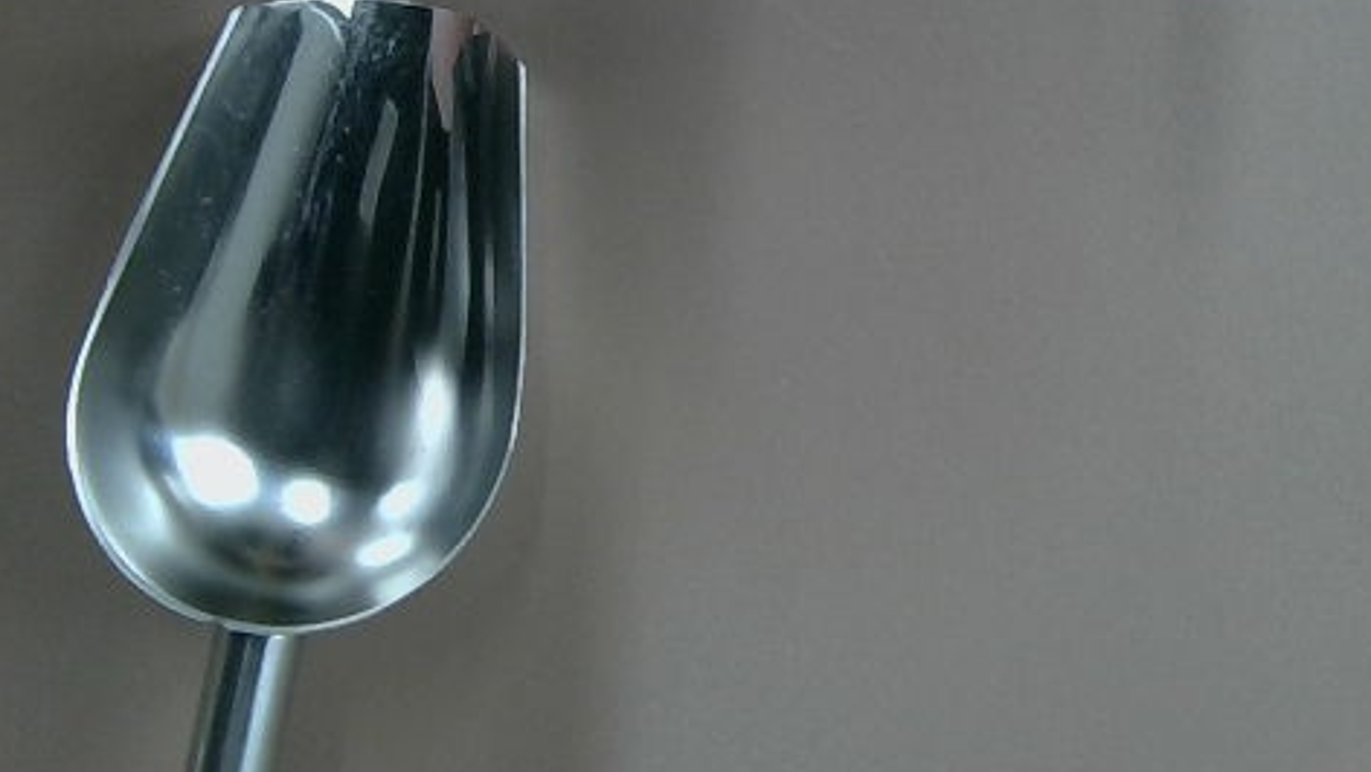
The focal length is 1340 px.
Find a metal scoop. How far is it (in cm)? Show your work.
Pixel: (297, 393)
Endpoints: (70, 409), (452, 558)
Apparent size = sqrt((452 - 70)^2 + (558 - 409)^2) = 410 px
Physical size: about 8.9 cm
Distance = focal length * physical size / apparent size = 1340 * 8.9 / 410 = 29.1 cm
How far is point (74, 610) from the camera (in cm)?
33.5
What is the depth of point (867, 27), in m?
0.327
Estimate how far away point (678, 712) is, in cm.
33.4
